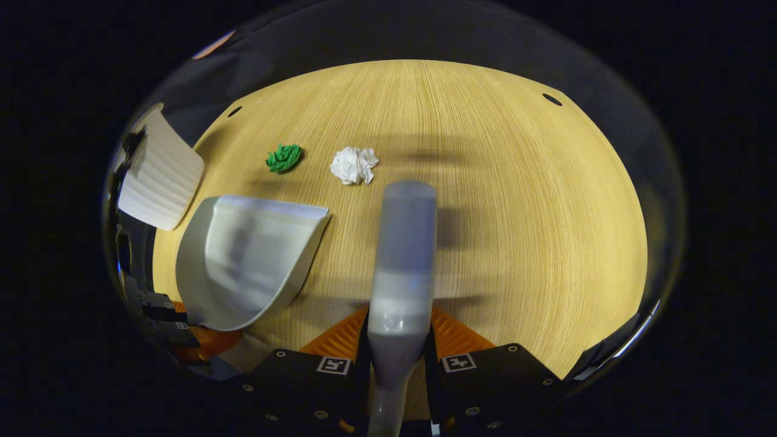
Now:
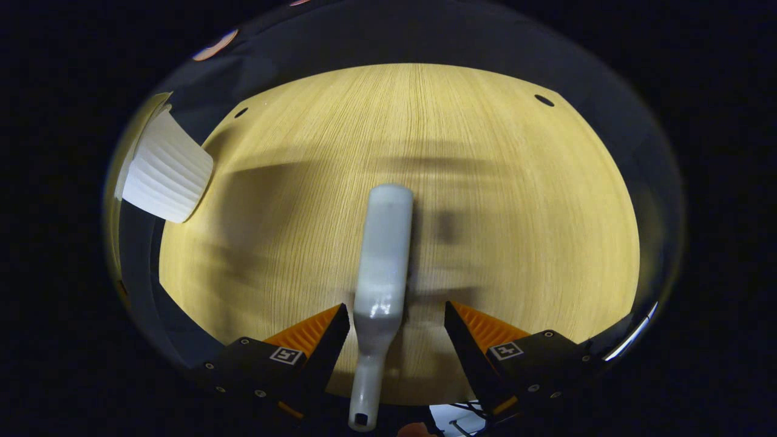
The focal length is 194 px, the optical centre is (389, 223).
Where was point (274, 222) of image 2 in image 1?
moved
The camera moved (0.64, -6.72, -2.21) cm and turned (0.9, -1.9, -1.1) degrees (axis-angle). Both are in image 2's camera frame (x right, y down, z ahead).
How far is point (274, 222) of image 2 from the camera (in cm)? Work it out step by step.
In image 1: it moved, so can't triangulate
Depth by eye ≈ 19.4 cm
